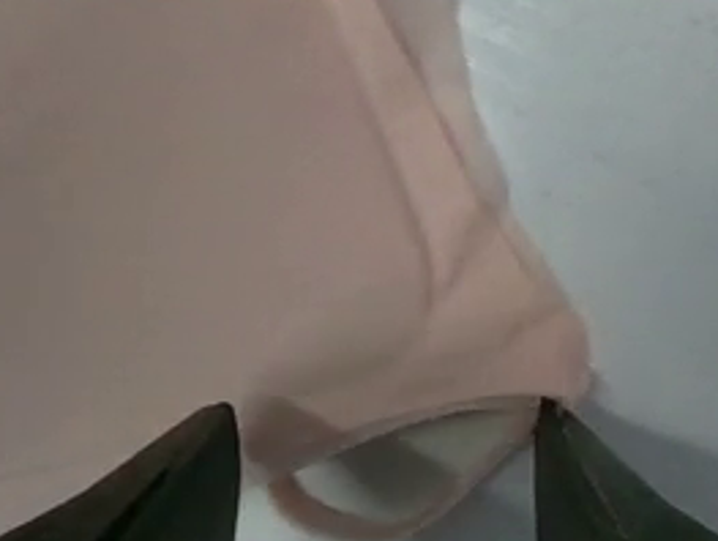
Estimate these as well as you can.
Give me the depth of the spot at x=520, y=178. 14.4 centimeters.
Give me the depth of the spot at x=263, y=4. 14.8 centimeters.
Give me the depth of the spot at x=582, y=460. 11.9 centimeters.
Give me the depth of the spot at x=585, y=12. 13.7 centimeters.
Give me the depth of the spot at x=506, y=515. 15.6 centimeters.
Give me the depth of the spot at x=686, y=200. 13.8 centimeters.
